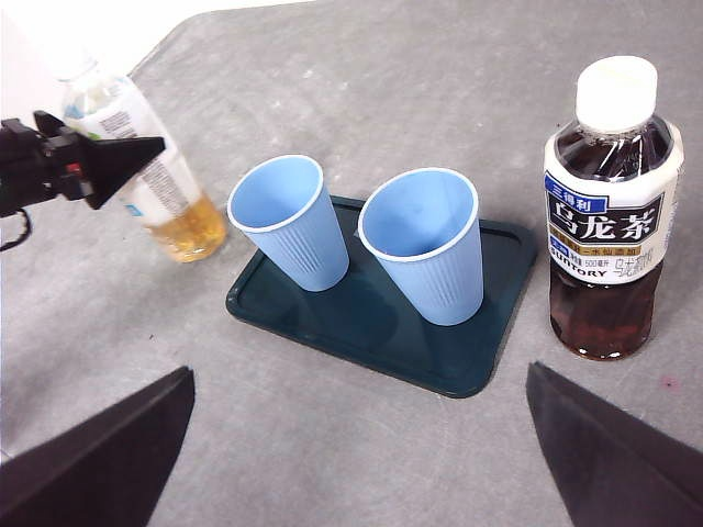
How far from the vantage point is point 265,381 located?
16.93 inches

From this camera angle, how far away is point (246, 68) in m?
0.779

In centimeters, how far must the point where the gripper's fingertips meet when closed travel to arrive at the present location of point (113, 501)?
5.8

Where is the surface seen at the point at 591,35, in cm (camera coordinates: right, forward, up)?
(25.9, 55.7, 25.4)

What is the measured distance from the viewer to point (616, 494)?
86 millimetres

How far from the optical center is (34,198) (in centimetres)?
37.6

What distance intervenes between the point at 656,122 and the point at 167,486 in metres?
0.418

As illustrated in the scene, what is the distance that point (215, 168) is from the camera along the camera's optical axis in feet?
2.119

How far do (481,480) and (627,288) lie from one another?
0.156 metres

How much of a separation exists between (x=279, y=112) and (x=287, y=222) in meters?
0.350

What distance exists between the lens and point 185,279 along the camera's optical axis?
21.25 inches

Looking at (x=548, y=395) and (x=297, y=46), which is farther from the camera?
(x=297, y=46)

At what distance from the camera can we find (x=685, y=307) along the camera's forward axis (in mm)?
353

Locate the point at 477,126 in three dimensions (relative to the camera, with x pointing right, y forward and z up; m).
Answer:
(0.126, 0.533, 0.145)

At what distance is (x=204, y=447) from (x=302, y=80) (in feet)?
1.664

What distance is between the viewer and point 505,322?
38.4 centimetres

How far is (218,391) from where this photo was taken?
0.439m

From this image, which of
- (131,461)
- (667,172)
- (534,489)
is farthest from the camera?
(534,489)

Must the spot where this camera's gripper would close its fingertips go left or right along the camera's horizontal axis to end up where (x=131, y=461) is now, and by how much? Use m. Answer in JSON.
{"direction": "left", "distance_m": 0.045}

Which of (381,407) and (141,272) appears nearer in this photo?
(381,407)

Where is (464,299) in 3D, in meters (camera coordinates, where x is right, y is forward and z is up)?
(0.077, 0.369, -0.028)

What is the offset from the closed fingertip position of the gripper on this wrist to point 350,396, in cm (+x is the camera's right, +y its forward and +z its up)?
(-0.9, 27.2, -7.9)

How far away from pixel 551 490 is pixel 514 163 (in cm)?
29.7

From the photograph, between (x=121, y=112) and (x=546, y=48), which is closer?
(x=121, y=112)

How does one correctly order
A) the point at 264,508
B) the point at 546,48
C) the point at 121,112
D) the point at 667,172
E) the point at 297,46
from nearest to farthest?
the point at 667,172 < the point at 264,508 < the point at 121,112 < the point at 546,48 < the point at 297,46

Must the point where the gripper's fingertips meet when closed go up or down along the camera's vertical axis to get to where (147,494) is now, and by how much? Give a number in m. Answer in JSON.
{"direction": "down", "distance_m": 0.018}

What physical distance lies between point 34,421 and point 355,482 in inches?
13.62
